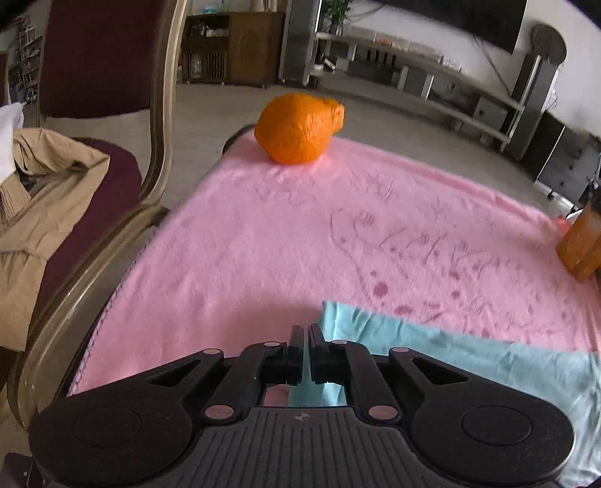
Query: The pink towel seen at (263,244) is how far from the surface at (508,308) (cm)? Number only.
Result: 26.8
Query: Point to a teal garment, then give the depth in cm.
Result: (470,360), 19.2 centimetres
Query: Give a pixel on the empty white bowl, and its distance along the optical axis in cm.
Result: not in this picture
